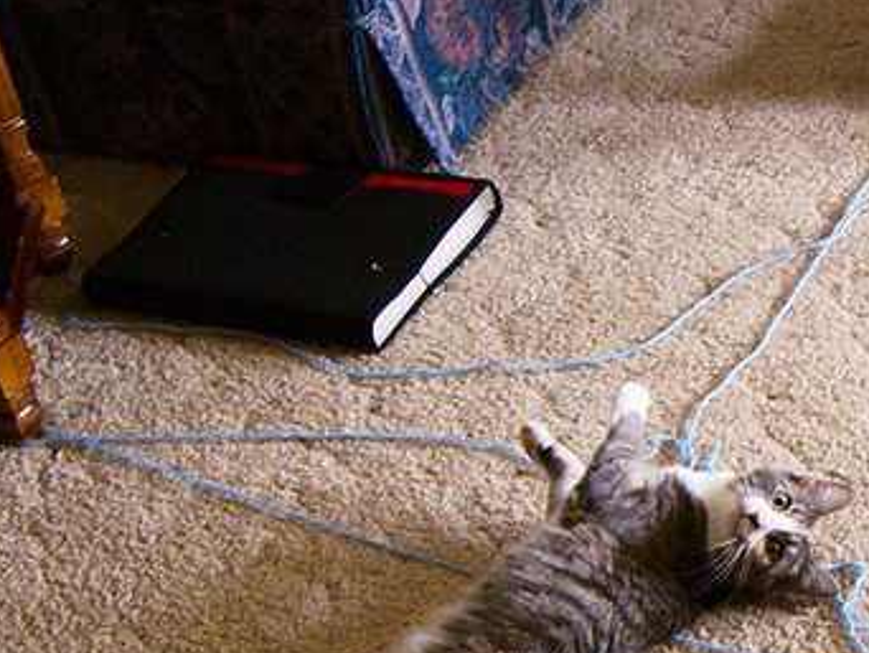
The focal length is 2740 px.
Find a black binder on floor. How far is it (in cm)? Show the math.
Pixel: (298, 247)
Endpoints: (90, 268), (496, 217)
Apparent size = sqrt((496 - 90)^2 + (268 - 217)^2) = 409 px
Physical size: about 34.7 cm
Depth = focal length * physical size / apparent size = 2740 * 34.7 / 409 = 232.5 cm
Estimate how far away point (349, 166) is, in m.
2.41
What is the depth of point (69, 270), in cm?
238.0
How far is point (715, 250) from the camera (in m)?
2.35
